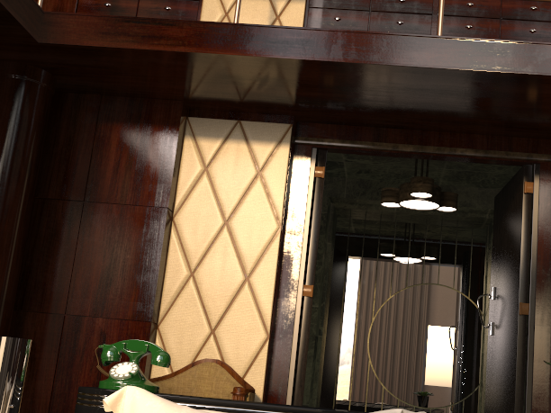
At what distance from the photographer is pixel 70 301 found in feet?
14.0

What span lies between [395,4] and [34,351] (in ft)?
9.03

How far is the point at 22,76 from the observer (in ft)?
13.7

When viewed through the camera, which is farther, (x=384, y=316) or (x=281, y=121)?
(x=384, y=316)

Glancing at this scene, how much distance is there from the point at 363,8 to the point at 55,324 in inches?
96.1

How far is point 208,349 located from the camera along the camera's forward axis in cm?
420

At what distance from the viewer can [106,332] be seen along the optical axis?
420 centimetres

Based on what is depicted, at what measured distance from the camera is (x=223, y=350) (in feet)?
13.7

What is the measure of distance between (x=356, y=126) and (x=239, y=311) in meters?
1.24

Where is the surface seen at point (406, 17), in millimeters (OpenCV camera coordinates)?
(757, -1093, 4577)

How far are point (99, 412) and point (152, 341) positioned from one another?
7.47ft

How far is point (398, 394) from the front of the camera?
231 inches

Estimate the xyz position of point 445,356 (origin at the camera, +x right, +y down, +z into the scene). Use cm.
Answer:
(127, 113, 589)

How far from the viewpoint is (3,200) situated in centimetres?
405

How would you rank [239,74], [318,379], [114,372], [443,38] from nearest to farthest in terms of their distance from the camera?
[114,372] → [443,38] → [239,74] → [318,379]

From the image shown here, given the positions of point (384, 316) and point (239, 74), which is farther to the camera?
point (384, 316)

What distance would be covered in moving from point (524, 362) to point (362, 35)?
192 cm

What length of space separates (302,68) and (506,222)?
1.71 m

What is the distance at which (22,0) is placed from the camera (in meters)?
3.73

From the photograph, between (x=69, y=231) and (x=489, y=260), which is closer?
(x=69, y=231)

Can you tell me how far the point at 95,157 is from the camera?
4438 millimetres

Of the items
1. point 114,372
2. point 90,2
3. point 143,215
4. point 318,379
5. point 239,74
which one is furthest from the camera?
point 318,379

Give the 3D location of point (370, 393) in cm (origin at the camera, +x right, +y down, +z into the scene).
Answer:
(71, 139, 590)
